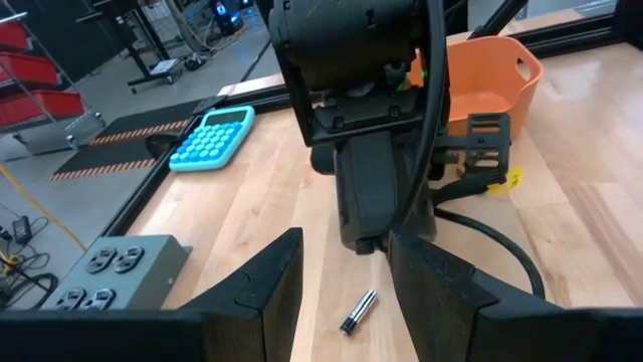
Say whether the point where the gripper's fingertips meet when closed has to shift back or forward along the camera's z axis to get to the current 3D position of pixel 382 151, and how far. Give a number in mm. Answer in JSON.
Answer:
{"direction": "forward", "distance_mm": 65}

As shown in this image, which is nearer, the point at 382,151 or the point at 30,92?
the point at 382,151

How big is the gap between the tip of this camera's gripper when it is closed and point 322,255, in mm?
229

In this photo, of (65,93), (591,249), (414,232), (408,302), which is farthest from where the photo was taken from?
(65,93)

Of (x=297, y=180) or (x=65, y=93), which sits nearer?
(x=297, y=180)

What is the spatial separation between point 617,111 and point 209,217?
1.659ft

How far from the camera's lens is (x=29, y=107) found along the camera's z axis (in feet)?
10.001

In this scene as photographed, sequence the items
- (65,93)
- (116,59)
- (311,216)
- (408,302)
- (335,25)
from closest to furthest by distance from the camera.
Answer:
1. (408,302)
2. (335,25)
3. (311,216)
4. (65,93)
5. (116,59)

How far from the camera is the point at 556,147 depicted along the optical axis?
35.3 centimetres

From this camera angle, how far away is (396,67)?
160 mm

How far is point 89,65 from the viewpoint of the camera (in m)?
4.008

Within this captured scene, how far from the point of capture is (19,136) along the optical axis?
343.7 cm

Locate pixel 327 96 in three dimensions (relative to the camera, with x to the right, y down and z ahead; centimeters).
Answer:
(0.1, -4.8, 17.7)

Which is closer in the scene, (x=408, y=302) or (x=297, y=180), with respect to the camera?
(x=408, y=302)

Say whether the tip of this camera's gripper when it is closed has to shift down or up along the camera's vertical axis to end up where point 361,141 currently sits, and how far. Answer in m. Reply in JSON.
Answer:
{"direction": "up", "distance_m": 0.043}

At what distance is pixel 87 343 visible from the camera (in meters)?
0.035

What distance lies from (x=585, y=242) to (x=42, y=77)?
13.884 feet

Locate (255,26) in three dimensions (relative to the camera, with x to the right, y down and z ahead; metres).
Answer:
(-1.056, -2.427, 4.988)

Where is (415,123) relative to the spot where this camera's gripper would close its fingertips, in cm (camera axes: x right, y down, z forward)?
(3.8, -5.1, 6.1)

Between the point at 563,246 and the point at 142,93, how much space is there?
15.182 feet

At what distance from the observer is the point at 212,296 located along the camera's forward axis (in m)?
0.061

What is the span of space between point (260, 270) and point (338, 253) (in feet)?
0.860

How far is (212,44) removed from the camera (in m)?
4.913

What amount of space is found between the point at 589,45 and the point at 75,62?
485.8 centimetres

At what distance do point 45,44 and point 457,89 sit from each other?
455.0cm

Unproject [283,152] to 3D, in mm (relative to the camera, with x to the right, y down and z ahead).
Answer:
(-62, -49, 498)

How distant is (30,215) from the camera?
2441mm
